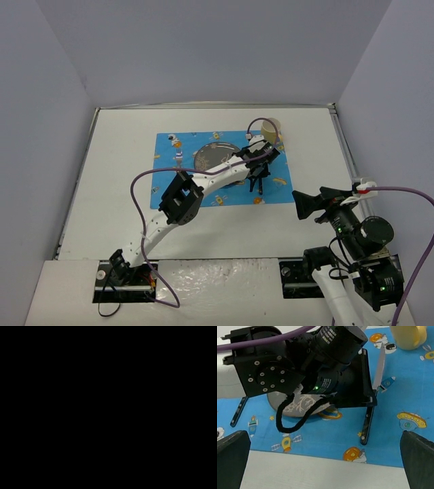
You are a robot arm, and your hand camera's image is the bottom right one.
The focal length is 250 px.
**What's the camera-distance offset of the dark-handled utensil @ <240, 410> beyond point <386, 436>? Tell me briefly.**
Something like 0.155 m.

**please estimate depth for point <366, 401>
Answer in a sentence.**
I'd say 0.404 m.

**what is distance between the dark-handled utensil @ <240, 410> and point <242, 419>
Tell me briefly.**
Around 0.028 m, point to point.

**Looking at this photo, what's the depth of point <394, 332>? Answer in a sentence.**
I'd say 0.537 m.

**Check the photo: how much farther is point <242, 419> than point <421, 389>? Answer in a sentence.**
It's 0.111 m farther away.

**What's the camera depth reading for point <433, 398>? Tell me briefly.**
Close to 0.480 m.

